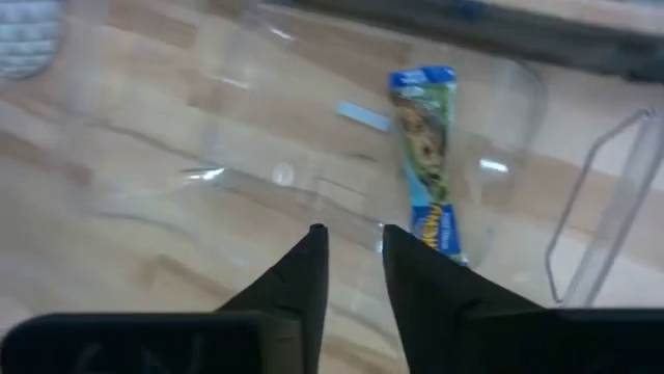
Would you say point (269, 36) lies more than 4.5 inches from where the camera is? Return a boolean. True
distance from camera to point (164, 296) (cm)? I'd say 29.6 centimeters.
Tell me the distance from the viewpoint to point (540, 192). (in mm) 206 millimeters from the camera.
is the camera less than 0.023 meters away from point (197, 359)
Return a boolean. False
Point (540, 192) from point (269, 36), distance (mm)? 215 millimeters
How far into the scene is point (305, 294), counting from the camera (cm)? Close to 6.3 centimeters.
